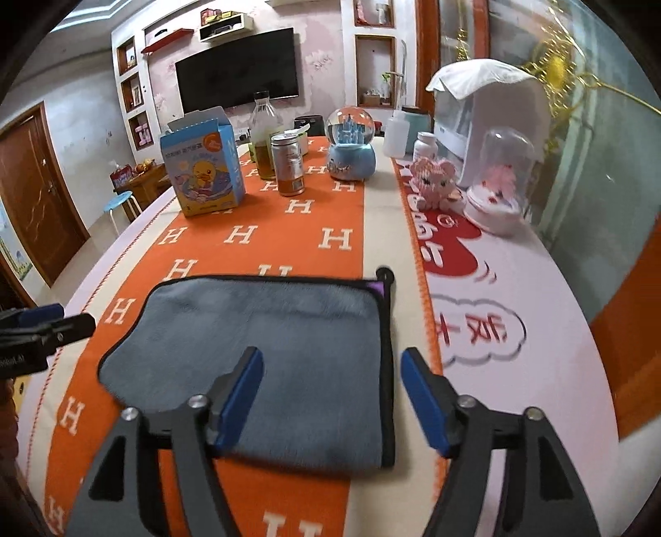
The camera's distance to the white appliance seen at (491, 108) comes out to 0.302 m.
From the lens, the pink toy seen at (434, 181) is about 0.368 m away.
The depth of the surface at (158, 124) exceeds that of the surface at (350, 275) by 1.369 m.
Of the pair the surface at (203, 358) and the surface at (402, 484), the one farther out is the surface at (203, 358).
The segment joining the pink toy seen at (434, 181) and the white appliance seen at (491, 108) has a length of 0.201 m.
